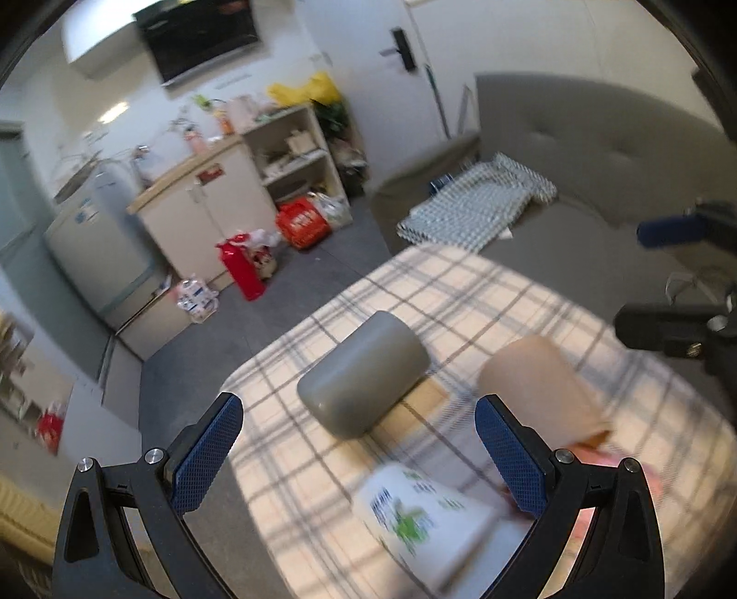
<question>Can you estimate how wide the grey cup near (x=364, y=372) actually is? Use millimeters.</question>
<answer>72 millimeters wide.</answer>
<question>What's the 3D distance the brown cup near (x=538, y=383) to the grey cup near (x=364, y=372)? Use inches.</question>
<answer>I'd say 5.0 inches.</answer>
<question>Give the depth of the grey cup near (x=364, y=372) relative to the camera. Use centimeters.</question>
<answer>Its depth is about 21.5 centimeters.</answer>
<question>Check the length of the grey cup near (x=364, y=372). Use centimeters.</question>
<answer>About 10.4 centimeters, I think.</answer>
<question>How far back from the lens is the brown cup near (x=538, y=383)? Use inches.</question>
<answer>Close to 5.8 inches.</answer>
